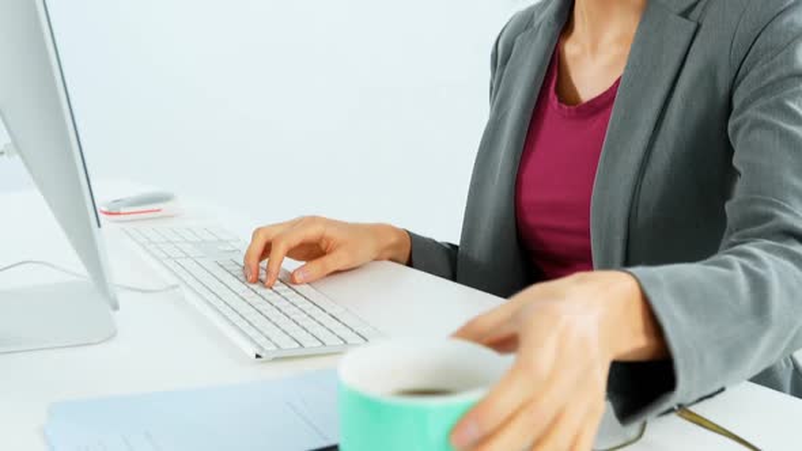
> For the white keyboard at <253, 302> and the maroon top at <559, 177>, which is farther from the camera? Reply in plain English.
The more distant is the maroon top.
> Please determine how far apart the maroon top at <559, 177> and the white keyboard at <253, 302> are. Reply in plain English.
About 0.41 meters apart.
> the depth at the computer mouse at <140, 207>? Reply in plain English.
About 1.73 meters.
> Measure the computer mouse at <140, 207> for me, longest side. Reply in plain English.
close to 0.10 meters
